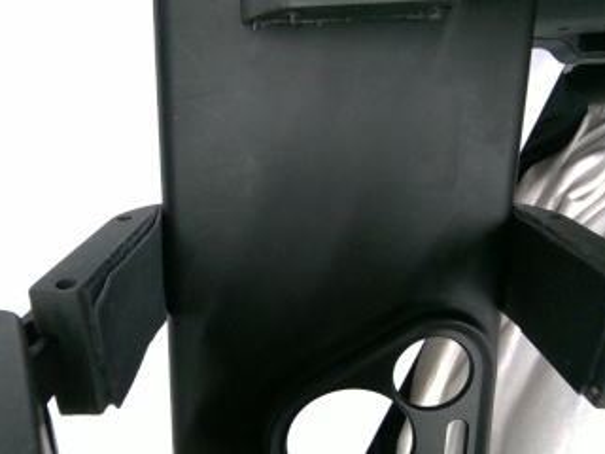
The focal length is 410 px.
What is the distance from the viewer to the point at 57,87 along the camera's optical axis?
0.504ft

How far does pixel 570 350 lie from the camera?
74 millimetres

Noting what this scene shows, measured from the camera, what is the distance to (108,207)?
0.542ft

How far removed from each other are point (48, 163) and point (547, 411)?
11.69 inches

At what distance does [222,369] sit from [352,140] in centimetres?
5.5

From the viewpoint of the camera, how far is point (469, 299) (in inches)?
3.42

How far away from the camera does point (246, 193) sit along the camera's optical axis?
0.08 meters

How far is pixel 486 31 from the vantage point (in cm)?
7.6

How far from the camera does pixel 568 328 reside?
0.242 feet

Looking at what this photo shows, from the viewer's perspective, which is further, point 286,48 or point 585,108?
point 585,108

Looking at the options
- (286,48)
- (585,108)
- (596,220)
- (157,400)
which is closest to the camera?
(286,48)

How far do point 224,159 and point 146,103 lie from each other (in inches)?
4.06

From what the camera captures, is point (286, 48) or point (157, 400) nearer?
point (286, 48)

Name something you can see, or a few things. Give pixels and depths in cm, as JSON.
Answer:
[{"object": "case", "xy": [333, 190], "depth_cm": 8.0}]

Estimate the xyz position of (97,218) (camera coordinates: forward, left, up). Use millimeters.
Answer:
(165, 82, 3)

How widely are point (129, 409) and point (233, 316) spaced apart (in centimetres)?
13.0

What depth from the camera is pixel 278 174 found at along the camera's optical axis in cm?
7.9

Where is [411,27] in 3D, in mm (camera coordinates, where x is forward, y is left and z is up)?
(74, -20, 36)
